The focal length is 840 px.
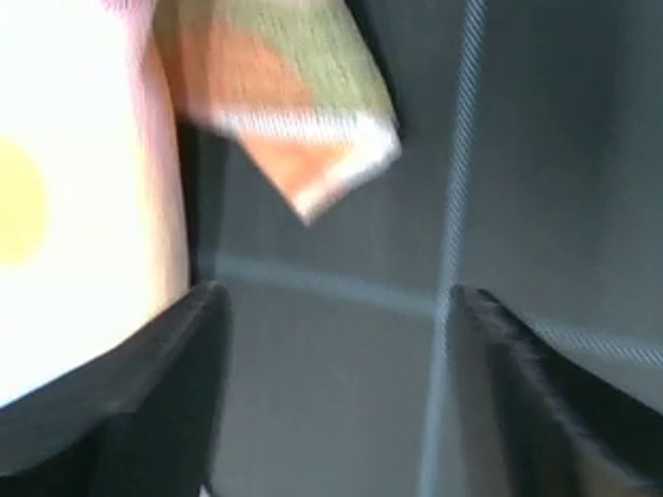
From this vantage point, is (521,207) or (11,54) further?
(11,54)

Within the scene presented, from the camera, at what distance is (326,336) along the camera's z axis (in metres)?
0.239

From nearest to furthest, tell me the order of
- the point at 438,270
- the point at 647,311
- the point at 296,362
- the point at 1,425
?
the point at 1,425 → the point at 647,311 → the point at 438,270 → the point at 296,362

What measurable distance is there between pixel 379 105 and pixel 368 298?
2.17 inches

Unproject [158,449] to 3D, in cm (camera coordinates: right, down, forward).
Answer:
(-2.0, 2.3, 9.9)

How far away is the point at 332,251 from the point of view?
23.0 centimetres

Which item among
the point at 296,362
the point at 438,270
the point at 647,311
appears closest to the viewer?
the point at 647,311

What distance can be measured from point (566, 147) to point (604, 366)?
2.20 inches

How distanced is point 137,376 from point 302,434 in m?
0.158

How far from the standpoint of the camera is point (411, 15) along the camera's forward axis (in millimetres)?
201

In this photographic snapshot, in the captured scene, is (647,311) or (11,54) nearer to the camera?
(647,311)

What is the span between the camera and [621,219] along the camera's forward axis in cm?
19.4

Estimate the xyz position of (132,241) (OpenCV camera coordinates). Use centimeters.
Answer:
(-5.3, -0.2, 22.6)

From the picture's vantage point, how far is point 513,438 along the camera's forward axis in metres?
0.102

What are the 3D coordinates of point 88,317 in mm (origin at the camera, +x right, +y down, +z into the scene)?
(-72, 20, 251)

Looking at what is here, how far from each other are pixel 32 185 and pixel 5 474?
0.644ft

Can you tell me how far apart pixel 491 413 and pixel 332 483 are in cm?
14.5

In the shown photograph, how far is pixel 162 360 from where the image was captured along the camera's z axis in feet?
0.348

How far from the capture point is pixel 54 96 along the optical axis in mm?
228

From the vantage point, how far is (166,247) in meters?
0.226

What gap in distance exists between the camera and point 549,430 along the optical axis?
87 millimetres

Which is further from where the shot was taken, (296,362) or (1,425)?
(296,362)

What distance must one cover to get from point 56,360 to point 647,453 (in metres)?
0.222
